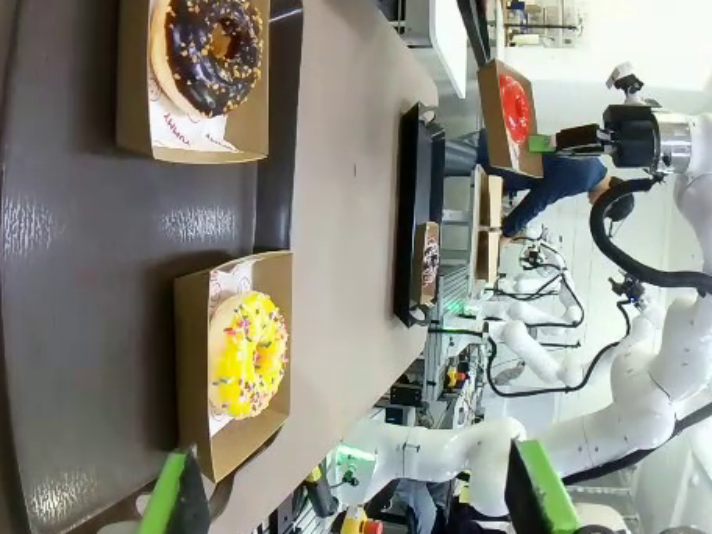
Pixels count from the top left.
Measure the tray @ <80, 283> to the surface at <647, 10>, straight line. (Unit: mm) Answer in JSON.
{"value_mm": 4599}
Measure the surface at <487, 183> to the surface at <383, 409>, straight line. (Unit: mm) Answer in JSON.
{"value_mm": 1218}
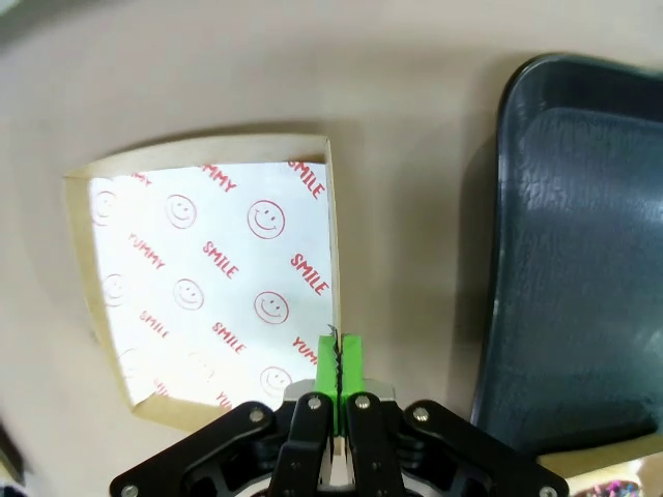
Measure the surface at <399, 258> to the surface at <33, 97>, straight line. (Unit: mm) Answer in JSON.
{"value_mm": 233}
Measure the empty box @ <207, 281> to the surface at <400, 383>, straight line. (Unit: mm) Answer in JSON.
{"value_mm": 112}
